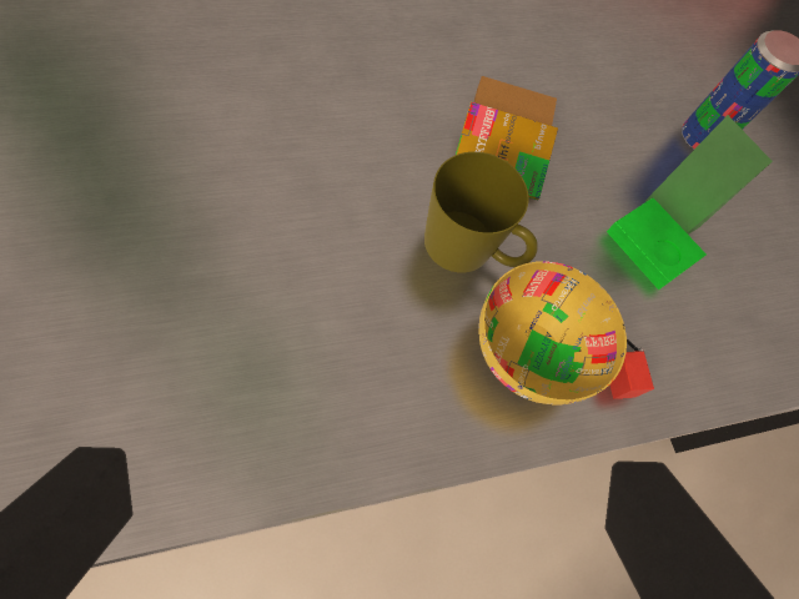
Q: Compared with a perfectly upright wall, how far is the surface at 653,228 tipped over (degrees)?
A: 90
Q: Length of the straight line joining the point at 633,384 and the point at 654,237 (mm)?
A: 172
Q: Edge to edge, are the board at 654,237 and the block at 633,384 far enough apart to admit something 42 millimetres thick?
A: yep
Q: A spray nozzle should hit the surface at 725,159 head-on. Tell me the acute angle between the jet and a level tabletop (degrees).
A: 0
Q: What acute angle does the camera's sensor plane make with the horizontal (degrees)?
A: 24
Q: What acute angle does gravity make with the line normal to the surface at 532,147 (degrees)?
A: 17
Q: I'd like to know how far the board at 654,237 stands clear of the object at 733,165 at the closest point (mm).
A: 5
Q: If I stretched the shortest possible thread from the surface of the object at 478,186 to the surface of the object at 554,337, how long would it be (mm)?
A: 9
